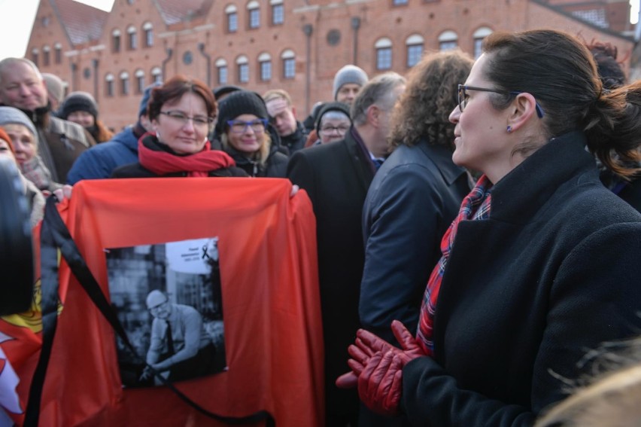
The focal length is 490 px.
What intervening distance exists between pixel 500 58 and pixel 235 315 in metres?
1.85

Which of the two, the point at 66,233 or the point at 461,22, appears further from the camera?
the point at 461,22

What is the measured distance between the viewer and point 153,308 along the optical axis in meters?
2.53

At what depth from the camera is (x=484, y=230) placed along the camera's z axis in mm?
1535

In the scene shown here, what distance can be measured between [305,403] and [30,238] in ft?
6.47

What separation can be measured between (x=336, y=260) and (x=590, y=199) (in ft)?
5.87

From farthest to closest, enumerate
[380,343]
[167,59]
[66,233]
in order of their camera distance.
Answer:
1. [167,59]
2. [66,233]
3. [380,343]

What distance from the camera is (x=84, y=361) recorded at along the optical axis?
7.96ft

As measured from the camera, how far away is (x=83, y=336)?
244 centimetres

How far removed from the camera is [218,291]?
2.65 meters

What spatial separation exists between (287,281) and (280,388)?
1.94ft

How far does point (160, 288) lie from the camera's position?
2.54 meters

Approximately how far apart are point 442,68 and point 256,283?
150cm

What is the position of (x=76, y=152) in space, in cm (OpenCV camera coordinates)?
(-219, -55, 440)

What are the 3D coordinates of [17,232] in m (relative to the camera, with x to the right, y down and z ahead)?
(-0.61, 0.04, 0.99)

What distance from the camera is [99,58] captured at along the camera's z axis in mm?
35219

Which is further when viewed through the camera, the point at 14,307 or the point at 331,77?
the point at 331,77

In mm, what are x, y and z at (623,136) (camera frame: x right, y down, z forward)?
(994, -252, 1613)

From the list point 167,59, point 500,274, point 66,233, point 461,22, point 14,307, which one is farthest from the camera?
point 167,59

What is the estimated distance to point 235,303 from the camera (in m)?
2.70

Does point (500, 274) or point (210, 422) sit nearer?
point (500, 274)

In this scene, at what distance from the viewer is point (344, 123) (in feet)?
15.3

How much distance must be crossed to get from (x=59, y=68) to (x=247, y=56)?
57.1 ft
